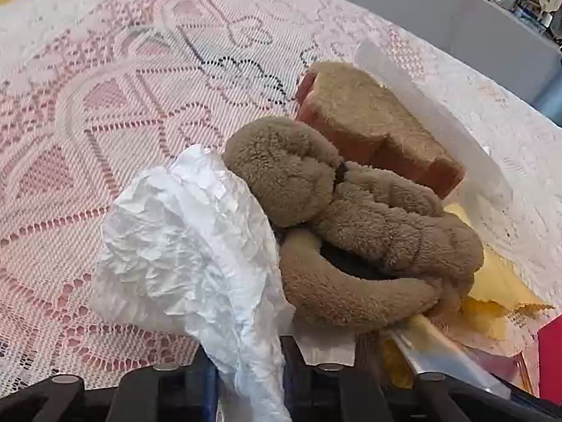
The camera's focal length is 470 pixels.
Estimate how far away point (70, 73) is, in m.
0.26
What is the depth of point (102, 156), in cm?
23.0
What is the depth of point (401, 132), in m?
0.28
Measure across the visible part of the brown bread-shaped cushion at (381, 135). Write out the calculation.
True span ≈ 12.7 cm
Opposite edges: (306, 73), (449, 193)
Span in the image = √((449 − 306)² + (193 − 73)²) = 187 px
